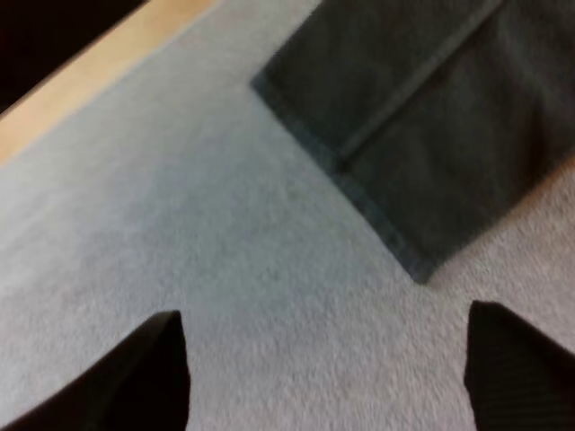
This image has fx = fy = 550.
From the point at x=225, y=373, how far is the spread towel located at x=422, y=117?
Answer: about 20.7 cm
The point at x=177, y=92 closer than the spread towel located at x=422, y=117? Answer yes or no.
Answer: no
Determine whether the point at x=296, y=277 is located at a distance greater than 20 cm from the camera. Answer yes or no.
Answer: yes
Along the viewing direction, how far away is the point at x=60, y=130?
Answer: about 50.9 cm
